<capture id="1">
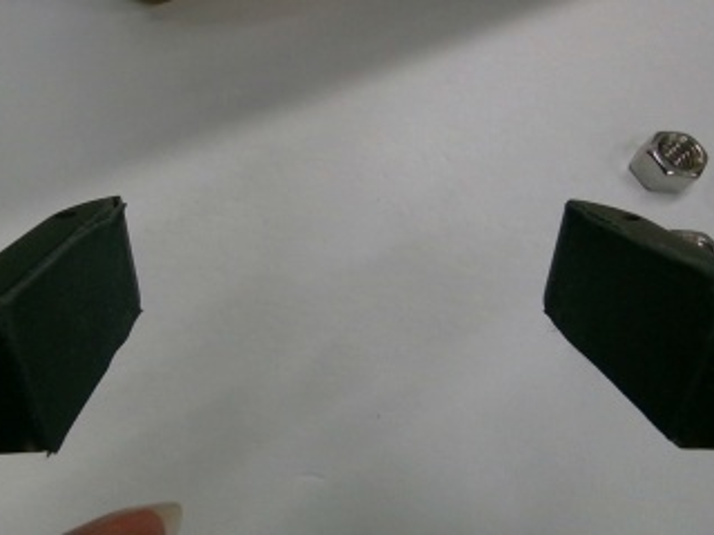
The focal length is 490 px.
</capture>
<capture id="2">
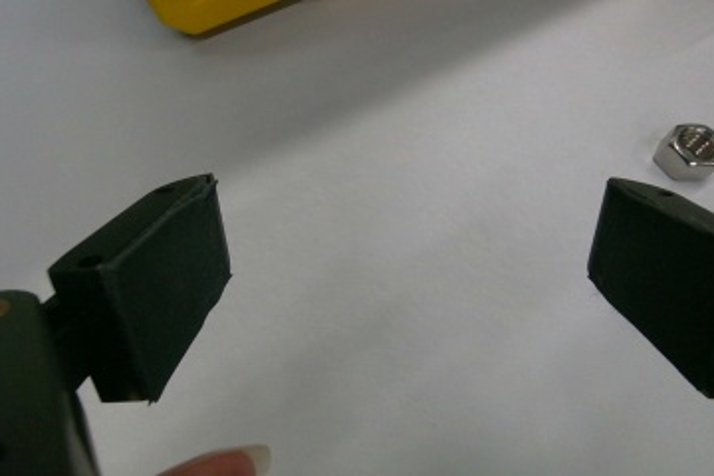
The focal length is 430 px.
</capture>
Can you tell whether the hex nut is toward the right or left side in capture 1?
Right
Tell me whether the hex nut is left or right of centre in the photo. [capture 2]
Right
